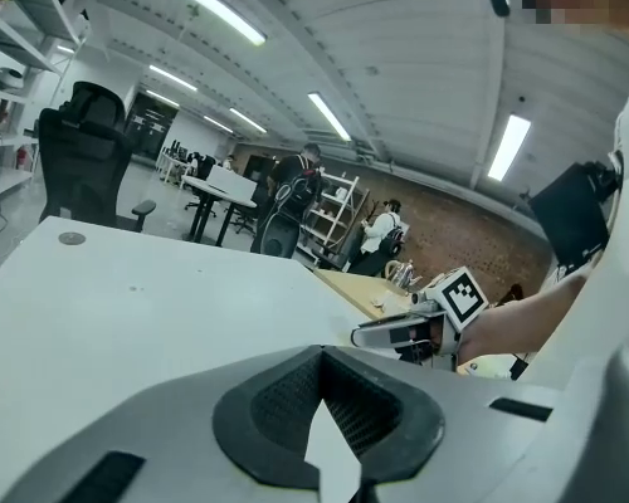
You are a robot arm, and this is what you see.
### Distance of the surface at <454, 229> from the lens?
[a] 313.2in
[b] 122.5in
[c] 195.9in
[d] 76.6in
b

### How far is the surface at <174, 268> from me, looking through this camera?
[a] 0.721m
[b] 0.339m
b

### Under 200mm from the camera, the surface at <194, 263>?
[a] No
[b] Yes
a

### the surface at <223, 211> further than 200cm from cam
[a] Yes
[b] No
a

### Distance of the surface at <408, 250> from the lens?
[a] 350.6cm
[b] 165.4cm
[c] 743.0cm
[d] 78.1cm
a

